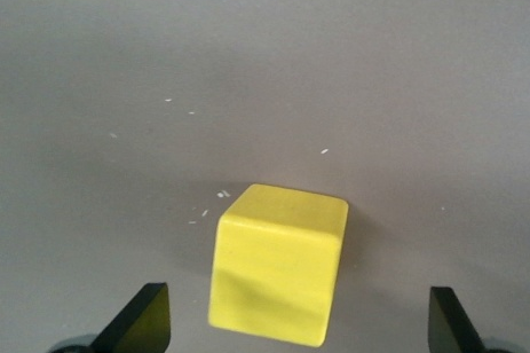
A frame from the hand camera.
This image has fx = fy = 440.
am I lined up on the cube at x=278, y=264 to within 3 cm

yes

